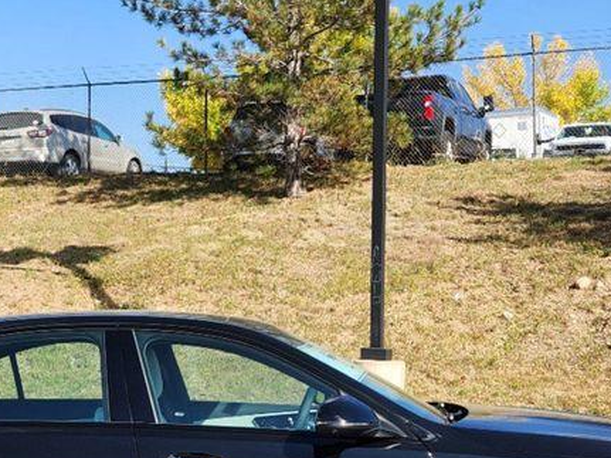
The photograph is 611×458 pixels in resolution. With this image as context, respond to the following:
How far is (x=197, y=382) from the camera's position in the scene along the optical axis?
4.71 m

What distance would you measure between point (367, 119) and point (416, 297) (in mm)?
6387

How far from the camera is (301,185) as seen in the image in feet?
76.7

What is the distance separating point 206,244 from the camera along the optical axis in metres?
20.1

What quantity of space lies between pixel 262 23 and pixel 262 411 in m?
17.5

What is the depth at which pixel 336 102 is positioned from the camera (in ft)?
71.7

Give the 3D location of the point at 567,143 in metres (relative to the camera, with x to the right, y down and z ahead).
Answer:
(6.42, -2.07, 29.61)

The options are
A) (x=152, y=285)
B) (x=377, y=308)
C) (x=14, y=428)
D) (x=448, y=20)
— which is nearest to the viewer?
(x=14, y=428)

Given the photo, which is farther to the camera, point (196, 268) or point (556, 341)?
point (196, 268)

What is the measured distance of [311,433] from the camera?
175 inches

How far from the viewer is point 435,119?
25613 mm

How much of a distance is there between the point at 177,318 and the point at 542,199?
17158mm

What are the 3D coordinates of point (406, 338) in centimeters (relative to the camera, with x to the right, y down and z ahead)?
(131, 143, 1534)

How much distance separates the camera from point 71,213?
77.7 ft

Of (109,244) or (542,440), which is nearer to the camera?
(542,440)

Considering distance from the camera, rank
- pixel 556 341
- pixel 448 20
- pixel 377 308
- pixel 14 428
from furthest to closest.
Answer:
pixel 448 20
pixel 556 341
pixel 377 308
pixel 14 428

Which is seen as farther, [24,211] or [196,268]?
[24,211]

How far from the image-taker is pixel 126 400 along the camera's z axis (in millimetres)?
4535

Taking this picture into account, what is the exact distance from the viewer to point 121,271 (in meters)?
18.8

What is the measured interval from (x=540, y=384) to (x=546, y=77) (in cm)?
5154

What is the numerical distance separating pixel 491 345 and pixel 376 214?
149 inches

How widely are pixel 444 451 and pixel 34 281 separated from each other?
14897 mm

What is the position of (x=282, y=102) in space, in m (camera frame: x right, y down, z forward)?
(-0.44, -2.35, 21.93)
